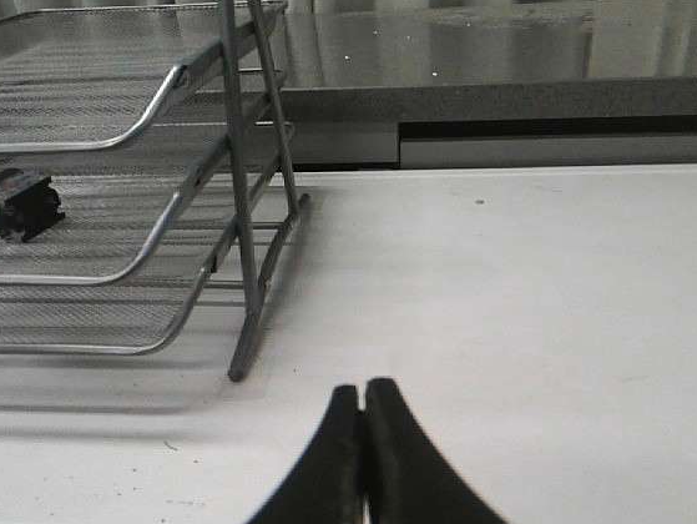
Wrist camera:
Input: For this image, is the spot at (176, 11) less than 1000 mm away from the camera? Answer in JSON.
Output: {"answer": true}
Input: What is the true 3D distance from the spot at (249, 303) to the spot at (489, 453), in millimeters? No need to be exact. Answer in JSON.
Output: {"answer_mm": 193}
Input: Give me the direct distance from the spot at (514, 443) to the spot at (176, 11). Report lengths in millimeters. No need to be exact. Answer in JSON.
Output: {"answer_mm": 521}
